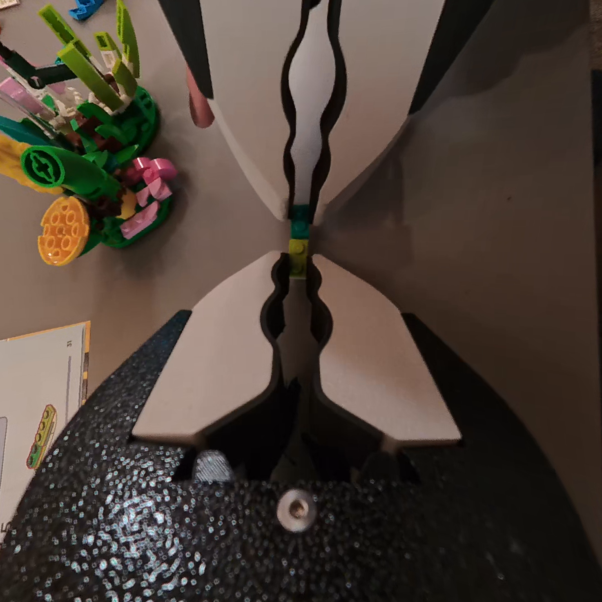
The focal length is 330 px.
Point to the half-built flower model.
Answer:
(79, 148)

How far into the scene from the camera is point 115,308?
165 millimetres

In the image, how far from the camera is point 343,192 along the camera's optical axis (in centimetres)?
12.2

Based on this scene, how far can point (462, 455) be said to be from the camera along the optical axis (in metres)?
0.06

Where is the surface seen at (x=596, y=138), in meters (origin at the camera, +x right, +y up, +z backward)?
(0.213, 0.119, -0.235)

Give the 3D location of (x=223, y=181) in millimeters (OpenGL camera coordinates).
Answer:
(-42, 64, -170)

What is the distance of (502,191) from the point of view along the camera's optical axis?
139 millimetres

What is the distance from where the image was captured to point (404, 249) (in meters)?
0.14

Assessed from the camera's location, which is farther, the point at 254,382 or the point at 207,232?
the point at 207,232

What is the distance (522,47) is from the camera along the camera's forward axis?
0.496ft

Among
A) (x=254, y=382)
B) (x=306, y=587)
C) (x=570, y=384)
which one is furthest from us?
(x=570, y=384)

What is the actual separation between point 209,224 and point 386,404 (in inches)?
5.09

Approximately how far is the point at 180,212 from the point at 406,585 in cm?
17.0

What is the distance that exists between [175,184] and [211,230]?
0.04m

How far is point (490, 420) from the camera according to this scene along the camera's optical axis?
69mm

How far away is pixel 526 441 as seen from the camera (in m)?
0.07

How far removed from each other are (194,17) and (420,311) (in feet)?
0.40

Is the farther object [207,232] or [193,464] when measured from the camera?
[207,232]
